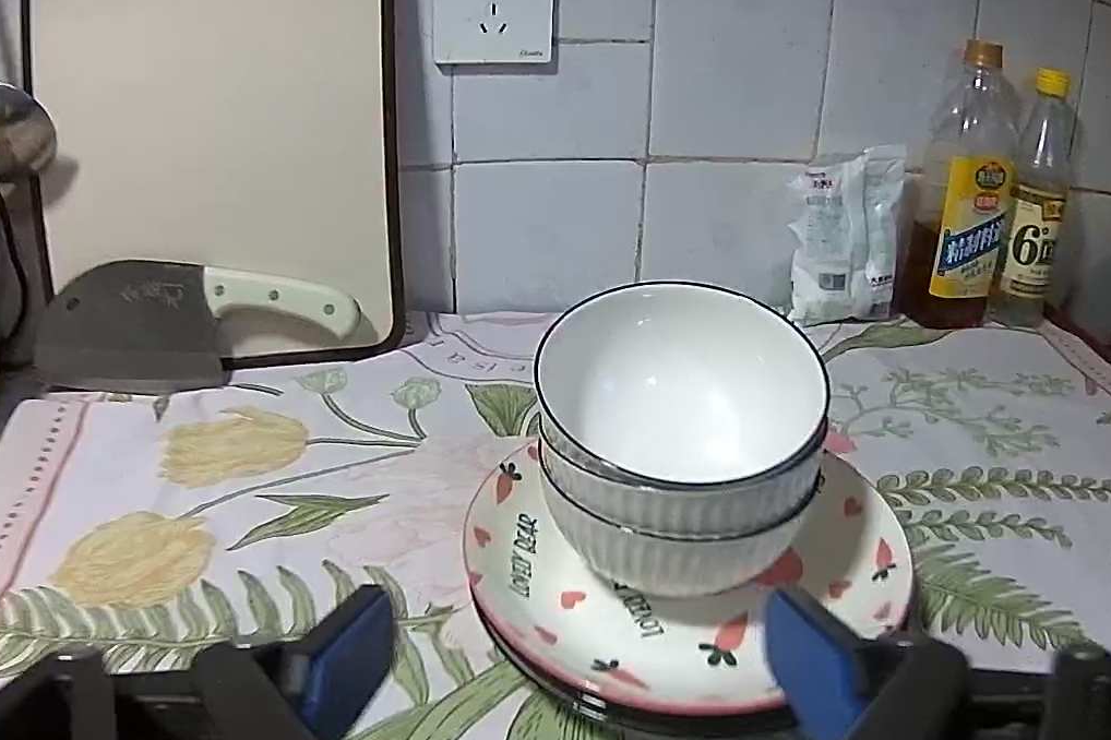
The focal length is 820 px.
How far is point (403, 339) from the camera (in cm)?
60.7
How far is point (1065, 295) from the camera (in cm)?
77.1
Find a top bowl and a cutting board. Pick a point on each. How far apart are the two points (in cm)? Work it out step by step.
Top bowl: pixel (664, 383), depth ≈ 35.7 cm
Cutting board: pixel (210, 24), depth ≈ 47.1 cm
Offset across the image ≈ 38.0 cm
Depth offset = 47.1 − 35.7 = 11.4 cm
Distance = √(offset across the image² + depth offset²) = √(38.0² + 11.4²) = 39.7 cm
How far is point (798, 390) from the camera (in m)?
0.327
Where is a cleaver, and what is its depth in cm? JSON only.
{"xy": [136, 324], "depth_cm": 52.4}
